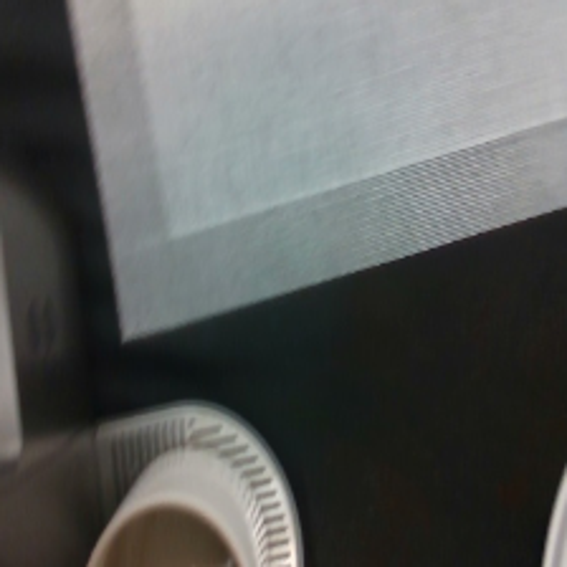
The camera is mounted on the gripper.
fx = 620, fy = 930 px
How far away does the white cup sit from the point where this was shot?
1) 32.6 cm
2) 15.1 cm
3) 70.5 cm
1
